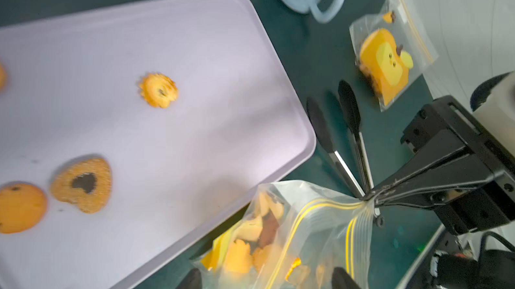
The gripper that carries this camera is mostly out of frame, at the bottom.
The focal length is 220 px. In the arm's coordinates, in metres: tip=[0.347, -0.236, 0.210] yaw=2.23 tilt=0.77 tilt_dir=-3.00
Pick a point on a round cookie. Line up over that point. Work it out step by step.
Round cookie: at (14, 207)
Spot straight below the gripper: (197, 231)
Gap right in the image ≈ -0.163 m
Gap up in the image ≈ 0.028 m
Image right, in the arm's axes = (cos(yaw), sin(yaw)) = (cos(2.23), sin(2.23)) = (-0.612, 0.790)
Image up, in the arm's axes = (-sin(yaw), cos(yaw)) = (-0.790, -0.612)
Move = gap right × image right + gap up × image up = -0.163 × (-0.612, 0.790) + 0.028 × (-0.790, -0.612) = (0.078, -0.146) m
Goal = tip + move = (0.347, -0.236) + (0.078, -0.146) = (0.425, -0.382) m
Length of the move = √(0.078² + (-0.146)²) = 0.166 m
Lined up before the move (within 0.02 m)? 0.166 ≥ 0.02, so no
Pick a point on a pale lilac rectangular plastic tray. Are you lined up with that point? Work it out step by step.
Pale lilac rectangular plastic tray: at (190, 156)
Spot straight below the gripper: (197, 231)
Gap right in the image ≈ -0.013 m
Gap up in the image ≈ 0.086 m
Image right, in the arm's axes = (cos(yaw), sin(yaw)) = (cos(2.23), sin(2.23)) = (-0.612, 0.790)
Image up, in the arm's axes = (-sin(yaw), cos(yaw)) = (-0.790, -0.612)
Move = gap right × image right + gap up × image up = -0.013 × (-0.612, 0.790) + 0.086 × (-0.790, -0.612) = (-0.060, -0.063) m
Goal = tip + move = (0.347, -0.236) + (-0.060, -0.063) = (0.287, -0.299) m
Length of the move = √((-0.060)² + (-0.063)²) = 0.087 m
Lined up (within 0.02 m)? 0.087 ≥ 0.02, so no
